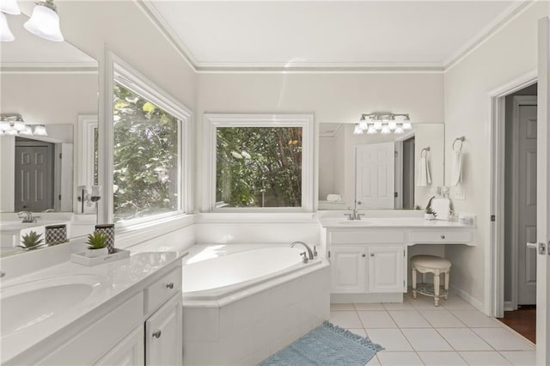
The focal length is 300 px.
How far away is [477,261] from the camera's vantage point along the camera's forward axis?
2977mm

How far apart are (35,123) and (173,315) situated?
1.13m

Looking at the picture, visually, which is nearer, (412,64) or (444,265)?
(444,265)

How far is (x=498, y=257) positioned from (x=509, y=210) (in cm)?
52

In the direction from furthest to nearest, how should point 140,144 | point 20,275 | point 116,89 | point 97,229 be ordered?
point 140,144
point 116,89
point 97,229
point 20,275

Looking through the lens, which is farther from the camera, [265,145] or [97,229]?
[265,145]

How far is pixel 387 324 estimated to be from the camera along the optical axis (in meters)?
2.64

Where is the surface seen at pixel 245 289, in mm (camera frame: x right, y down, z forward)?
(-198, 708, 2027)

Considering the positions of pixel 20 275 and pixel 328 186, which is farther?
pixel 328 186

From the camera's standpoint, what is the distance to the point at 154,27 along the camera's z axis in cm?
253

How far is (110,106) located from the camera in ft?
6.36

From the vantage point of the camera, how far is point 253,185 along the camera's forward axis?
3.71 m

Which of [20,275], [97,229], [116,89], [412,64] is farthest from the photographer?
[412,64]

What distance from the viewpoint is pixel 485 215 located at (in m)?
2.83

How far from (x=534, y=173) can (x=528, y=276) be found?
1.02m

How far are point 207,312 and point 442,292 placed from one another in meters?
2.74

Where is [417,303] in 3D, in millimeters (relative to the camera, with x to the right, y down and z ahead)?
(1445, 1227, 3086)

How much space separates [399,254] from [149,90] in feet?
9.10

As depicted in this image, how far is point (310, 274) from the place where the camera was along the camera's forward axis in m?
2.50

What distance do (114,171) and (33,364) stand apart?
1.75m

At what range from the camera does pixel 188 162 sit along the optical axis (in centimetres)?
340

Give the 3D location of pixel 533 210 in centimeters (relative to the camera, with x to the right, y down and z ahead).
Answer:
(255, 28, 299)

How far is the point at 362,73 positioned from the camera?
3.57 m
